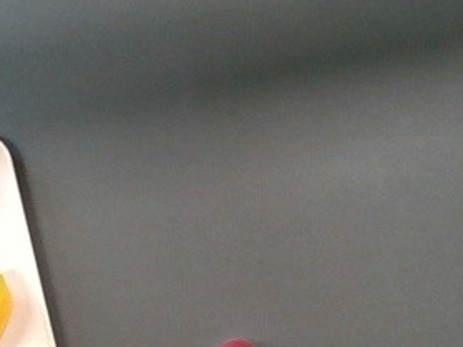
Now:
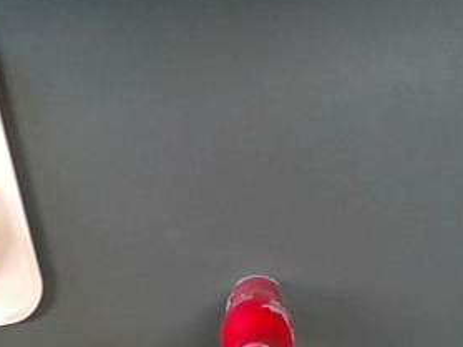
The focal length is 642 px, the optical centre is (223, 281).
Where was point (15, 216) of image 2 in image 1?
[35, 295]
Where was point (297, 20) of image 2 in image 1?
[261, 134]
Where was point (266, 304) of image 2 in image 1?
out of view
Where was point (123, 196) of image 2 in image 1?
[124, 276]
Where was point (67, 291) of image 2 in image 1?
out of view
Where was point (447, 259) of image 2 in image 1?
[393, 320]
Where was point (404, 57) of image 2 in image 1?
[346, 159]
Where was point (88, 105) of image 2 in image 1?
[96, 204]
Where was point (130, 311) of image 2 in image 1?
out of view
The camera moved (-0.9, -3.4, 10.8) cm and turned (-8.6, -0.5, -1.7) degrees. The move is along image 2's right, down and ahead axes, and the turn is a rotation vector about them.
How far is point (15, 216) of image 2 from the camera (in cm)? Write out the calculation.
Match in image 1: (35, 295)
Lens distortion: small
With the camera's turn undone = (35, 295) rotated by (8.6, 0.5, 1.7) degrees = (41, 193)
Disparity in x = 41 - 15 = 26 px
Pixels from centre = 41 - 223 = -182 px
Depth = (focal length · move right - pixels from centre · move ahead) / disparity = (642 · (-0.9) - (-182) · 10.8) / 26 = (-577.8 - (-1965.6)) / 26 = 1387.8 / 26 = 53.4 cm
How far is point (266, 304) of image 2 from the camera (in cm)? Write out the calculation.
Match in image 1: out of view, so can't triangulate
Estimated depth ≈ 45.1 cm
